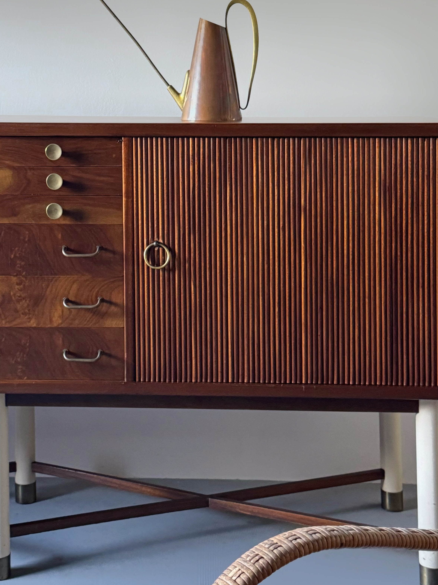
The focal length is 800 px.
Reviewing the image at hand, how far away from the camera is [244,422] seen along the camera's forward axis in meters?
2.33

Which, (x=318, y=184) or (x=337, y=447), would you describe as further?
(x=337, y=447)

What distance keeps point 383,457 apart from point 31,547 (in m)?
0.92

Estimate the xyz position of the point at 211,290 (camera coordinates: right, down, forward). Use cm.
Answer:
(-2, 0, 167)

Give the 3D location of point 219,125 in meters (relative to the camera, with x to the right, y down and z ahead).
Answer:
(0.00, -0.34, 1.61)

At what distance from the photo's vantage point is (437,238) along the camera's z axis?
5.41ft

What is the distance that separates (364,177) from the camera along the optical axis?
1.63m

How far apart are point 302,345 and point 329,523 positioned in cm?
40

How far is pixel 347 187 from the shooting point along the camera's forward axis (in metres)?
1.63

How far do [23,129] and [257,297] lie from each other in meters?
0.59

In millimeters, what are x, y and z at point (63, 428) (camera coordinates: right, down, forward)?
(-453, 393, 2333)

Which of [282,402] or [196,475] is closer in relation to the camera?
[282,402]

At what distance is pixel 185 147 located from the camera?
5.33ft

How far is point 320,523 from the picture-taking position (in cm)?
180

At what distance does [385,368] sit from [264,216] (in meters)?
0.40

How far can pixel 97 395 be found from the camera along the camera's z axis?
68.7 inches

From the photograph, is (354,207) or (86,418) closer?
(354,207)

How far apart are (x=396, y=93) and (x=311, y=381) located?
0.93 m

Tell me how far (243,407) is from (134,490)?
0.48 metres

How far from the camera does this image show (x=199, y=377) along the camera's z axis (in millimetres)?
1698

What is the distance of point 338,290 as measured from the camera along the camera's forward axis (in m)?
1.67
